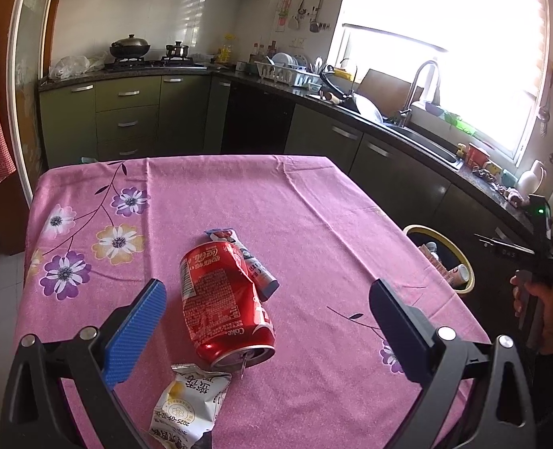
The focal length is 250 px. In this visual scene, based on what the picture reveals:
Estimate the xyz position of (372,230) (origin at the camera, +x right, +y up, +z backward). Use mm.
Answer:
(175, -12, -425)

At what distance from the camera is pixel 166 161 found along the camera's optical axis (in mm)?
406

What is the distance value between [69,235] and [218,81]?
1667mm

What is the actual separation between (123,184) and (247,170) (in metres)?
0.236

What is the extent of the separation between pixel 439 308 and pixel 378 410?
0.198 metres

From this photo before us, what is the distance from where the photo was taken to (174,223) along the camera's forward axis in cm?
32.5

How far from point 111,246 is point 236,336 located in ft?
0.690

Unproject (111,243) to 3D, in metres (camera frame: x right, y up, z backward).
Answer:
(-0.211, -0.027, -0.265)

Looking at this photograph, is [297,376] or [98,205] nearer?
[297,376]

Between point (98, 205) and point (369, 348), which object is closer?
point (369, 348)

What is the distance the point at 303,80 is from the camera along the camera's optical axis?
1411 millimetres

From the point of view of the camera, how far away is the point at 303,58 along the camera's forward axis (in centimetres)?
157.5

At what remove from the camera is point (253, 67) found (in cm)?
167.1

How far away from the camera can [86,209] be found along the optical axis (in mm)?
293

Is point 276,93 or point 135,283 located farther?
point 276,93

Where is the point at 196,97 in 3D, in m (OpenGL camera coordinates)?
(-0.602, 0.954, -1.621)

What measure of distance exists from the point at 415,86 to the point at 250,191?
1.193m

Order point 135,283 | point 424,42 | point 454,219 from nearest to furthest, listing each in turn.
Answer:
point 135,283
point 454,219
point 424,42

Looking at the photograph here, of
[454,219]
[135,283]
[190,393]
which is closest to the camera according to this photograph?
[190,393]

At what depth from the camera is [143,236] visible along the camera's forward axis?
0.292 metres

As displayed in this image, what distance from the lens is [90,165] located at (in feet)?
1.115

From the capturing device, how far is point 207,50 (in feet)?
6.010

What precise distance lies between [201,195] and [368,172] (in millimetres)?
788
